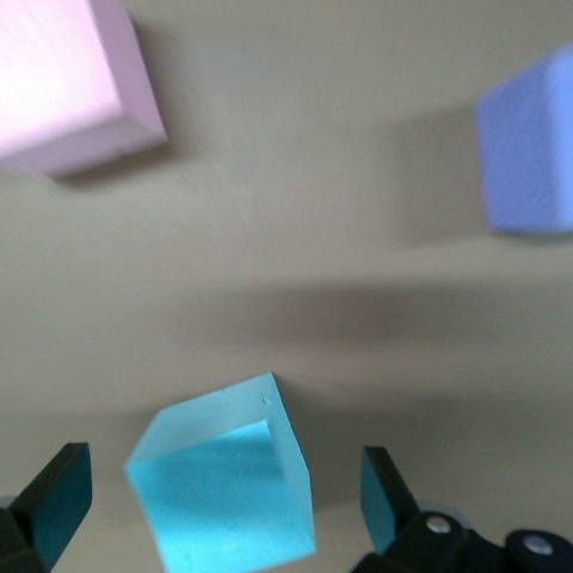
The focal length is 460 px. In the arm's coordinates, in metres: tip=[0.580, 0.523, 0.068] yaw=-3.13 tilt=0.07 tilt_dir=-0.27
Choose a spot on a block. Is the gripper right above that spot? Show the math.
Block: at (216, 470)
Where the gripper would land: (236, 433)
Error right in the image ~ -0.008 m
Error up in the image ~ -0.016 m
Image right, in the arm's axes = (cos(yaw), sin(yaw)) = (cos(-3.13), sin(-3.13)) = (-1.000, -0.012)
Image up, in the arm's axes = (-sin(yaw), cos(yaw)) = (0.012, -1.000)
Move = error right * image right + error up * image up = -0.008 * (-1.000, -0.012) + (-0.016) * (0.012, -1.000) = (0.008, 0.016) m
Goal = tip + move = (0.580, 0.523) + (0.008, 0.016) = (0.588, 0.539) m
Length of the move = sqrt(0.008**2 + 0.016**2) = 0.018 m
Lined up (within 0.02 m)? 0.018 < 0.02, so yes
